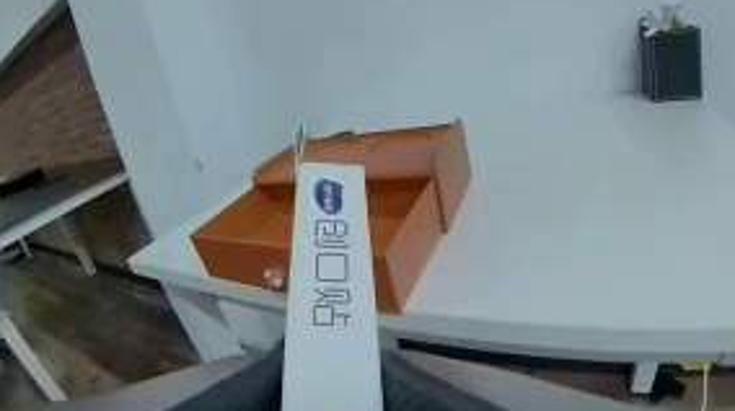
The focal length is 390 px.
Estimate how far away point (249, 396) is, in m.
0.08
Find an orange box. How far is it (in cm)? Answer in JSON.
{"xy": [407, 244], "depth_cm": 34.7}
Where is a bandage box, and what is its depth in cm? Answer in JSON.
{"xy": [329, 358], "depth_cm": 9.5}
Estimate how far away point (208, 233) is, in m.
0.46
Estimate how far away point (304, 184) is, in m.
0.13
